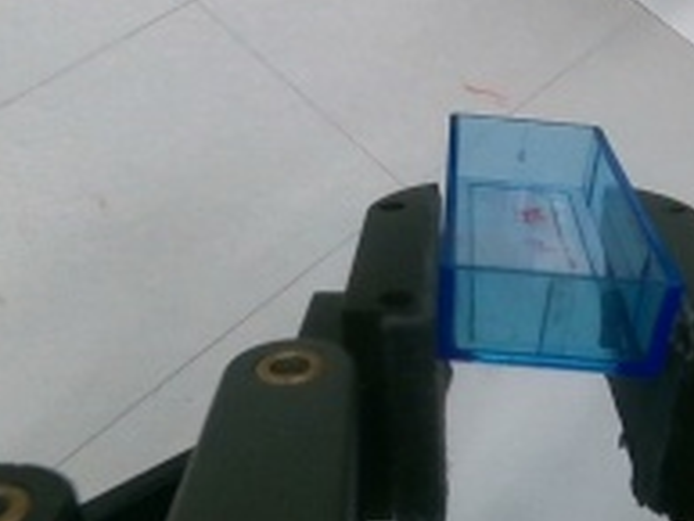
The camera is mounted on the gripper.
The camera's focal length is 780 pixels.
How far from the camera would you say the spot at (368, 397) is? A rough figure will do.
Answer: about 9cm
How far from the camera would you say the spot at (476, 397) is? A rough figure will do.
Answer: about 18cm
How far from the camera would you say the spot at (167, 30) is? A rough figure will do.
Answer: about 24cm
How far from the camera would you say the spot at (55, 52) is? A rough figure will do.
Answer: about 24cm
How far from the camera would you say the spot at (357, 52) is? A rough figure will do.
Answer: about 24cm
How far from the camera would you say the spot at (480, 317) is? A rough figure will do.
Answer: about 9cm
